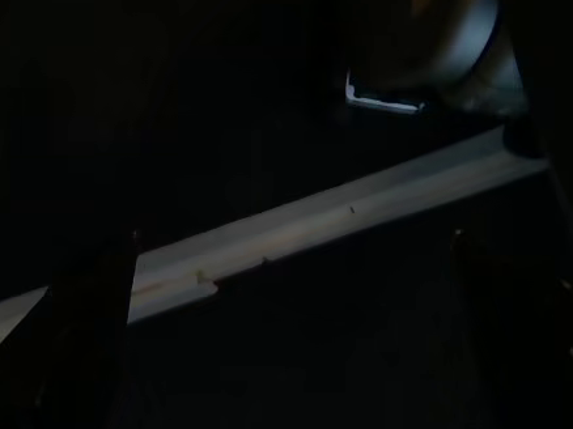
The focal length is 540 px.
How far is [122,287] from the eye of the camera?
94 millimetres

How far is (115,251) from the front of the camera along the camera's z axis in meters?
0.100

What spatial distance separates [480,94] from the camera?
0.254 metres

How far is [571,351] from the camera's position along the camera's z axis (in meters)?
0.075
